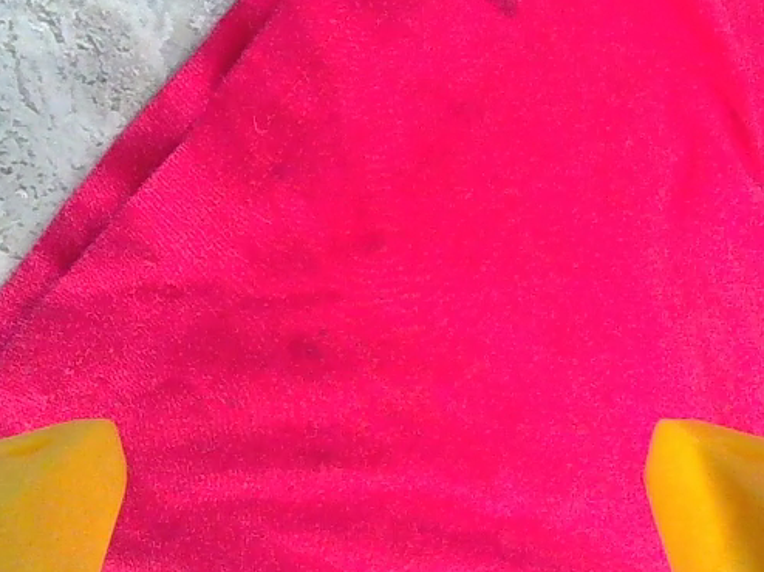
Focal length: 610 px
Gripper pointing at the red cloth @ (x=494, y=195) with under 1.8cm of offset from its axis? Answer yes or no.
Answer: No.
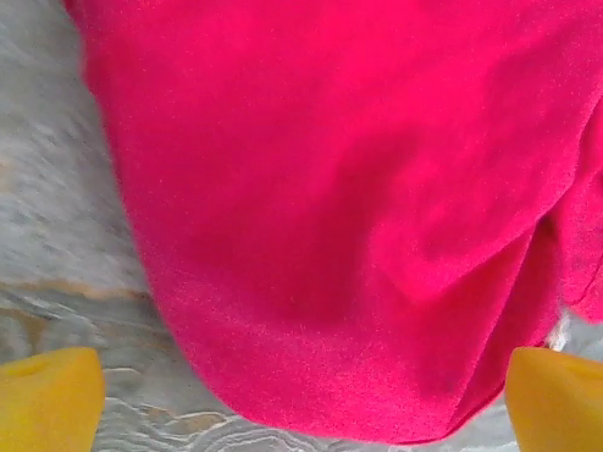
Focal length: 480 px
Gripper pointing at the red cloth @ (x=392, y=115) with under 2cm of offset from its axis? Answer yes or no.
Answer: No.
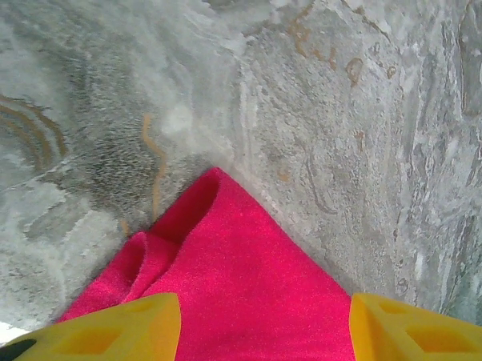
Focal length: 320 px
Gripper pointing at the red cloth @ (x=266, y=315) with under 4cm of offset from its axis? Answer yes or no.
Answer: No.
